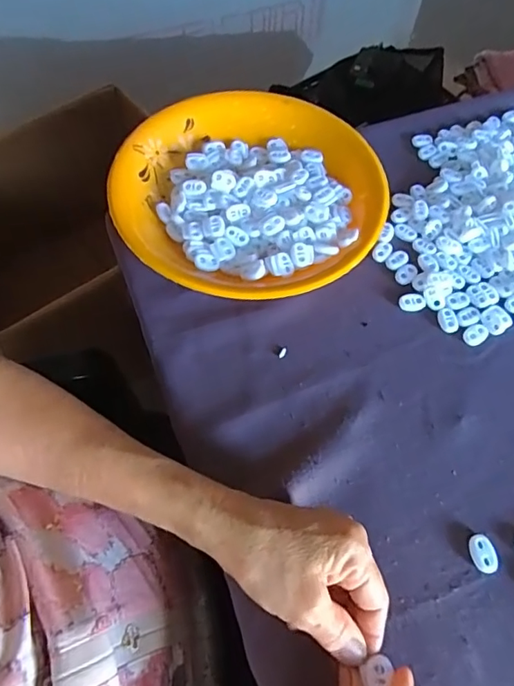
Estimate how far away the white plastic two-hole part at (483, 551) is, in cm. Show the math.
Edges: (476, 533), (492, 574)
Real size ~ 2.9 cm
Size in the image = sqrt((492 - 476)**2 + (574 - 533)**2) = 44 px
Focal length ~ 510 px
Distance from the camera = focal length * real size / size in the image = 510 * 2.9 / 44 = 33.6 cm
